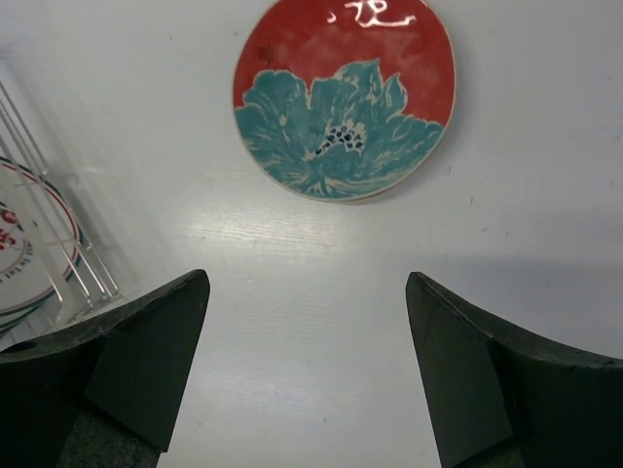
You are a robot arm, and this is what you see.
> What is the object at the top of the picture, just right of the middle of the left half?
It's a round, glossy decorated plate or dish.
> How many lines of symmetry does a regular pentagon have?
Five lines.
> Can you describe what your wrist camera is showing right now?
I'm looking down at a pale, glossy surface with a round red plate or dish near the top, decorated with a large teal flower. At the left edge there is a clear or wire rack-like structure with part of a white plate that has coloured rings and red markings. My two dark gripper fingers reach in from the bottom corners.
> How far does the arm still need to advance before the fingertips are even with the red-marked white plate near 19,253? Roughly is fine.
145 millimetres
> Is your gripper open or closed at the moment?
My gripper is open, with a wide gap between its fingers.
